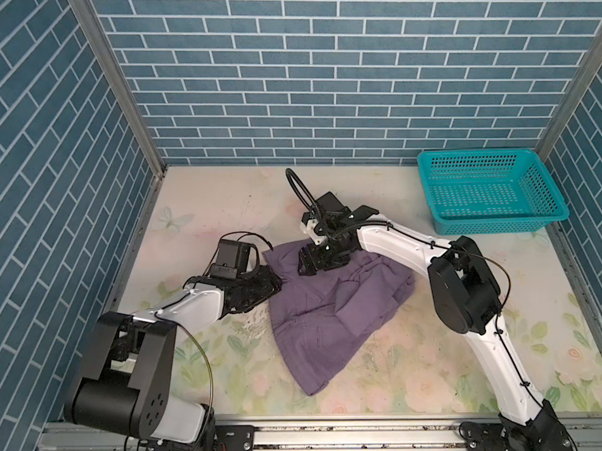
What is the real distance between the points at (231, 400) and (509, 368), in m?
0.542
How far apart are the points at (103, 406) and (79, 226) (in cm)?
57.2
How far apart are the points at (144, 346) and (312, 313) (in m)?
0.464
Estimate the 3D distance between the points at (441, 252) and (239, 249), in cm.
37.5
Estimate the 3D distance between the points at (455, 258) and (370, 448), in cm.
42.5
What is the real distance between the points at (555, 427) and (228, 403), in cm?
60.9
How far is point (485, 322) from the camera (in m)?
0.617
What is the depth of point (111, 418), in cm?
43.1
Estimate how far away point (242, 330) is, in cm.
90.0
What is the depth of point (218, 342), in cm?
88.6
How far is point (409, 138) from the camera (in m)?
1.191
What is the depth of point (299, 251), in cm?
90.2
